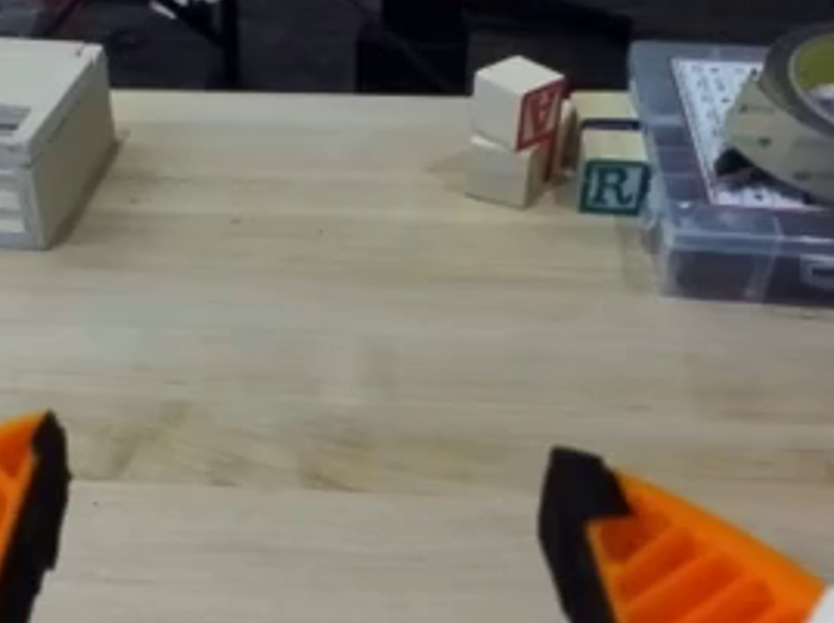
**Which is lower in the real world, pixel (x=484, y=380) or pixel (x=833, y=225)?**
pixel (x=484, y=380)

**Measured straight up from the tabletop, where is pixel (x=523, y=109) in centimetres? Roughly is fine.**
5 centimetres

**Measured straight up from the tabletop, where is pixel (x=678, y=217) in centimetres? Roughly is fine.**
3 centimetres

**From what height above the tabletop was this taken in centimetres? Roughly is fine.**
28 centimetres

